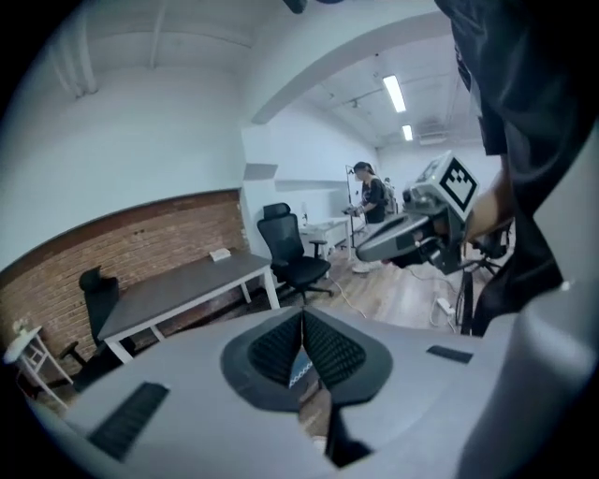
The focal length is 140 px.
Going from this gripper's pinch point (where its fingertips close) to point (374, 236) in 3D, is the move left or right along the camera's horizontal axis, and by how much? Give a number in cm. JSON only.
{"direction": "right", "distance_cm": 11.1}

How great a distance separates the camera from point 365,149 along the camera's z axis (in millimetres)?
3850

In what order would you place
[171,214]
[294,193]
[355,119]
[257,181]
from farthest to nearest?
[355,119] → [294,193] → [257,181] → [171,214]

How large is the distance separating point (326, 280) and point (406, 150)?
210.85 inches

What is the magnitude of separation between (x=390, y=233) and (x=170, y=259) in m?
1.64

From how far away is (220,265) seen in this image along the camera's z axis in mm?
1039

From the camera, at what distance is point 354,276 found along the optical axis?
1.84 m

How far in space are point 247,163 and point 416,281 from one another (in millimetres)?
2317

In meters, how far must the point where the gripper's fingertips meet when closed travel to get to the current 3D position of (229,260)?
1.18

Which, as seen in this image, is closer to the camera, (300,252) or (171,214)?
(171,214)

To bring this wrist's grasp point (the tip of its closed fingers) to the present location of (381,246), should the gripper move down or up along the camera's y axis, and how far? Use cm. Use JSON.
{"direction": "up", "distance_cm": 4.4}

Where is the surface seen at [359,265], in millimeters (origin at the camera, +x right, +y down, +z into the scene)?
(930, 404, 2057)

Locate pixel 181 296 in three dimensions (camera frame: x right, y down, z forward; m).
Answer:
(-0.671, 0.324, 0.629)

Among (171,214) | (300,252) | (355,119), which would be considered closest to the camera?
(171,214)

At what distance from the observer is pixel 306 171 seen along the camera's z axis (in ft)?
6.95

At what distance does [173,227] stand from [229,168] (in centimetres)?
81.2

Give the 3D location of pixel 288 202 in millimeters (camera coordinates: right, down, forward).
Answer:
(-160, -545, 2050)

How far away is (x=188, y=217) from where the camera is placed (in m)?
1.17

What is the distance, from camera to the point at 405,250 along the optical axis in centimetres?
15.3

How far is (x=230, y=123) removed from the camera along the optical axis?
1198 mm

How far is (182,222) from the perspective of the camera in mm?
1127

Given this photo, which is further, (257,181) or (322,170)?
(322,170)

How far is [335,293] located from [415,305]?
870mm

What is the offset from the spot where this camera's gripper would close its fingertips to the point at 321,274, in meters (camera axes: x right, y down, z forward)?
(0.203, 0.287, 1.208)

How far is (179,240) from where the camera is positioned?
3.678ft

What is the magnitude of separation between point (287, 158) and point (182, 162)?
1328 millimetres

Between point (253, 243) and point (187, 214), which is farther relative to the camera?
point (253, 243)
